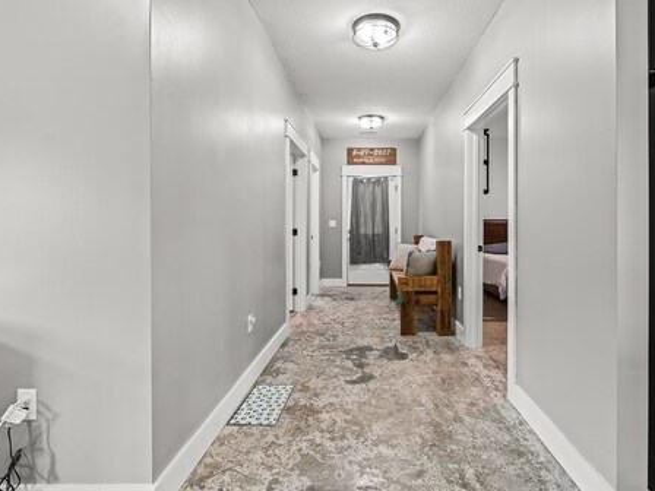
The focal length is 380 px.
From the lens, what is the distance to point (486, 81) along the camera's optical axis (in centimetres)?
274

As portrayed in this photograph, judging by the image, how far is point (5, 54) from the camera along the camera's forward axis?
1509 millimetres

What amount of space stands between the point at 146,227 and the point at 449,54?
2927mm

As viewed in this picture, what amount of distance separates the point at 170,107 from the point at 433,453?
6.40 ft

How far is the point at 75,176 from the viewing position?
1507 millimetres

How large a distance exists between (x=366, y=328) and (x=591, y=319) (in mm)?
2825

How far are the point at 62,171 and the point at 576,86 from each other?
6.87 feet

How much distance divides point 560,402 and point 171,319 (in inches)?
70.0

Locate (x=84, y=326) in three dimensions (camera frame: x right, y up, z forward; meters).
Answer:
(-0.89, -0.29, 1.54)

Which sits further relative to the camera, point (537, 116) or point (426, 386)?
point (426, 386)

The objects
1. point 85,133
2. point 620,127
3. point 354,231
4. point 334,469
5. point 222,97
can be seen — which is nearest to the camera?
point 620,127

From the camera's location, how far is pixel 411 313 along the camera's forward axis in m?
3.84

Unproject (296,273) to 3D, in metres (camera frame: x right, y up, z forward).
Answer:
(-0.38, -0.35, 5.09)

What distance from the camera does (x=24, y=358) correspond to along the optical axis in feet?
5.18

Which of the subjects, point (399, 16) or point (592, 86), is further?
point (399, 16)

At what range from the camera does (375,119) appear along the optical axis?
5.23 m

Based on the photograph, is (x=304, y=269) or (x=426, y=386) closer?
(x=426, y=386)

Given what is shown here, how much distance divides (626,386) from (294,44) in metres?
3.17

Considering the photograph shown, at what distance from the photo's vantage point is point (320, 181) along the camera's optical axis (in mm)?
6813

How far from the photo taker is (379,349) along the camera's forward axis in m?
3.44

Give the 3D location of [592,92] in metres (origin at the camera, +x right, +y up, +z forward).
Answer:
(1.07, 0.62, 1.41)

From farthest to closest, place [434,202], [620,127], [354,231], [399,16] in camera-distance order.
[354,231]
[434,202]
[399,16]
[620,127]

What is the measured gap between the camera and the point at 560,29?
64.5 inches
